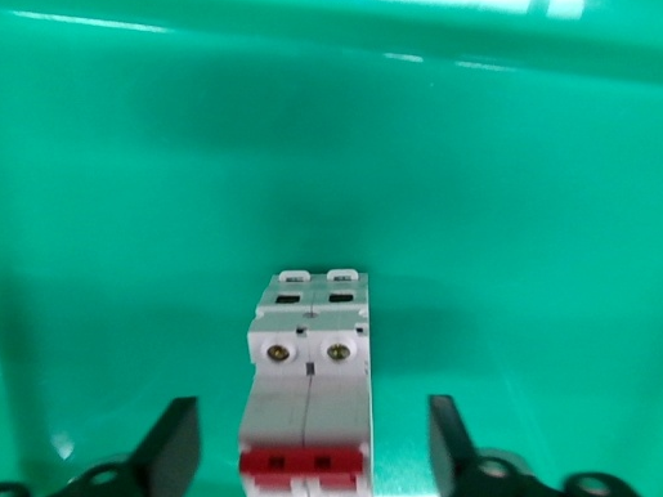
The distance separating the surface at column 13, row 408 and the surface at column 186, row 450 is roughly 12.8 centimetres.
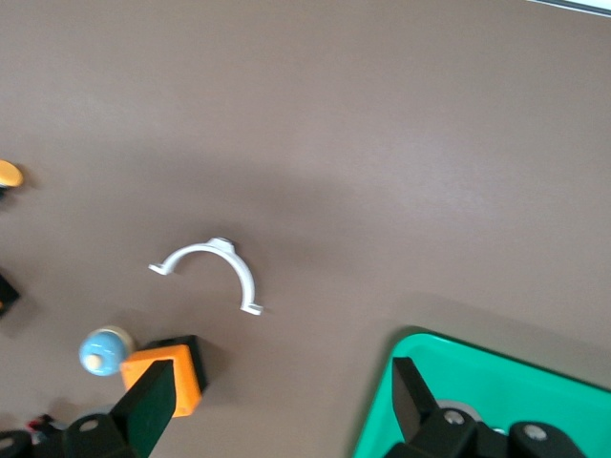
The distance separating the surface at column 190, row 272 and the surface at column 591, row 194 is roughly 49.3 centimetres.
